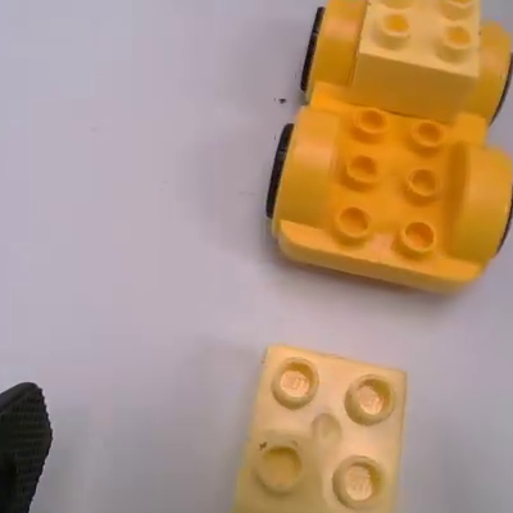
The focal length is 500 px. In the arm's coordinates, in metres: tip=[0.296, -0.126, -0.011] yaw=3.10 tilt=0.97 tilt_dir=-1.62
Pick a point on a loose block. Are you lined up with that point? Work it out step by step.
Loose block: pixel (325, 428)
Spot straight below the gripper: (288, 417)
Gap right in the image ≈ 0.008 m
Gap up in the image ≈ -0.003 m
Image right, in the arm's axes = (cos(yaw), sin(yaw)) = (cos(3.10), sin(3.10)) = (-0.999, 0.042)
Image up, in the arm's axes = (-sin(yaw), cos(yaw)) = (-0.042, -0.999)
Move = gap right · image right + gap up · image up = 0.008 · (-0.999, 0.042) + (-0.003) · (-0.042, -0.999) = (-0.008, 0.003) m
Goal = tip + move = (0.296, -0.126) + (-0.008, 0.003) = (0.288, -0.123) m
Distance to move = √((-0.008)² + 0.003²) = 0.009 m
Lined up (within 0.02 m)? 0.009 < 0.02, so yes
